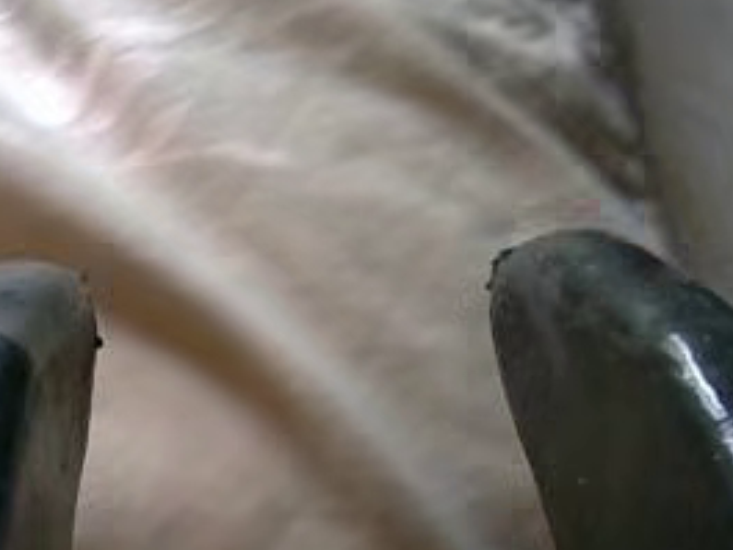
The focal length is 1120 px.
Work out how far the point at x=92, y=1 is from the camera's viewpoint. Tell me briefly. Answer: 24.8 cm from the camera.
Please give distance of the point at x=372, y=490 from the point at x=372, y=269. Tell me briefly. Answer: Roughly 4.5 cm.
depth check: the point at x=225, y=205 vs the point at x=372, y=490, which is farther
Answer in a sentence. Answer: It would be the point at x=225, y=205.
